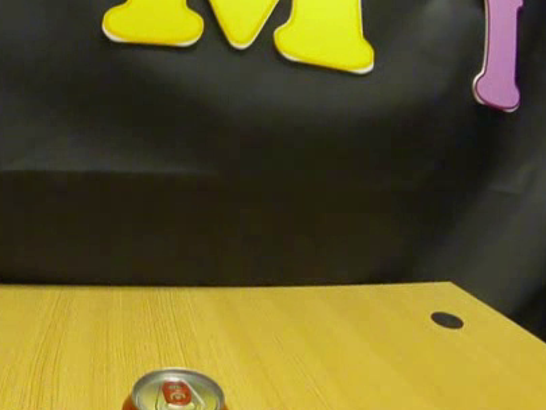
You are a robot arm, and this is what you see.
between the surface at [15, 225] and the surface at [378, 162] which is further from camera

That would be the surface at [378, 162].

The pale wooden counter at pixel [337, 354] is how far from the camera, in centimetres?

The pale wooden counter at pixel [337, 354] sits about 46.4 cm away.

Of the surface at [233, 11] and the surface at [4, 399], which lies nearer to the camera?

The surface at [4, 399], it seems.

Determine whether the surface at [390, 92] is positioned at a distance of less than 100 cm from the camera.

yes

Give me the direct distance from the surface at [378, 162] to the pale wooden counter at pixel [337, 354]. Report lengths in centimetres.

Just about 30.1 cm.

Give the 3D distance separating the surface at [507, 51] and the surface at [390, 92]. Report lengths in centimetres.

I'd say 27.7 cm.

Check whether the distance from the camera to the surface at [392, 266] exceeds 110 cm.

no

